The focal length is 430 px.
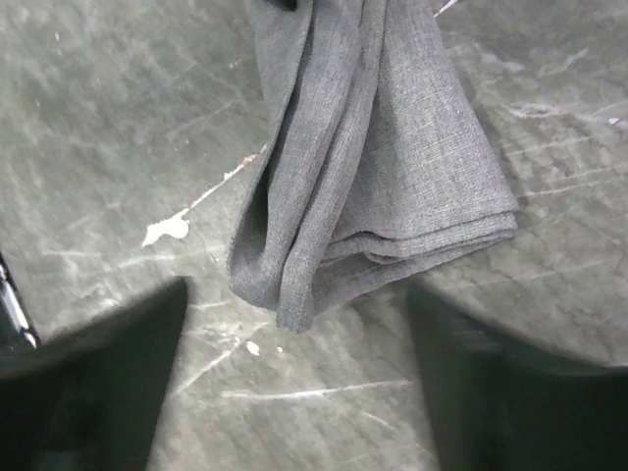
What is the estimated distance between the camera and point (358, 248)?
0.188 metres

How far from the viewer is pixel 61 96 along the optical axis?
269 mm

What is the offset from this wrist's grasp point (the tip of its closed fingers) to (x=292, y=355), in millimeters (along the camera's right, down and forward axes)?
(-5, 43, 68)

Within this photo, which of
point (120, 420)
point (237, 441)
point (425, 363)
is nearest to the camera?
point (120, 420)

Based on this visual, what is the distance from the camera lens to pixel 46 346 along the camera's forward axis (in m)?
0.086

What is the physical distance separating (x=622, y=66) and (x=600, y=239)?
0.071 m

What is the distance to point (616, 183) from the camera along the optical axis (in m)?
0.172

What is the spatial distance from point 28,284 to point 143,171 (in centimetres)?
11.6

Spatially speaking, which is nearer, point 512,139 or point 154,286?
point 512,139

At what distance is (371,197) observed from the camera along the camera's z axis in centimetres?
18.7

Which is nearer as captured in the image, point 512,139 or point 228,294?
point 512,139

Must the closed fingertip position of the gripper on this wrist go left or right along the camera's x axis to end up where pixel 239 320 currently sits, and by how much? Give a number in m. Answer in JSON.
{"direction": "left", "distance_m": 0.034}

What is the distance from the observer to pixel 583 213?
0.176 meters

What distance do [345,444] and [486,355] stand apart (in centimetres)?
15.5

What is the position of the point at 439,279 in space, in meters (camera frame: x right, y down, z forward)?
(0.057, 0.020, 0.194)

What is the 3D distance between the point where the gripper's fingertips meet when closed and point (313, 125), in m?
0.064

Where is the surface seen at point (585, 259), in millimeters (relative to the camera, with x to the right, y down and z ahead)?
(113, 10, 176)

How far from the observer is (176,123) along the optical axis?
241 mm

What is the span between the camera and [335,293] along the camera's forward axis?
19.6cm

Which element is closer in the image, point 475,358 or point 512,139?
point 475,358

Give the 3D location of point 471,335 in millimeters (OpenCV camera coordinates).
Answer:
(33, 21, 90)

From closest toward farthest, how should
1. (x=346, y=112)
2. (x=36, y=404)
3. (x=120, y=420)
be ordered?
(x=36, y=404)
(x=120, y=420)
(x=346, y=112)

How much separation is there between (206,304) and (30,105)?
0.184 meters

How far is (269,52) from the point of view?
210mm

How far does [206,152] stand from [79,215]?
0.320ft

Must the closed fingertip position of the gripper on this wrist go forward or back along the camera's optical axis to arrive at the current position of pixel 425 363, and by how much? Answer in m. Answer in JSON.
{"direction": "back", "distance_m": 0.032}

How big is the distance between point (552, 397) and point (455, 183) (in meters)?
0.127
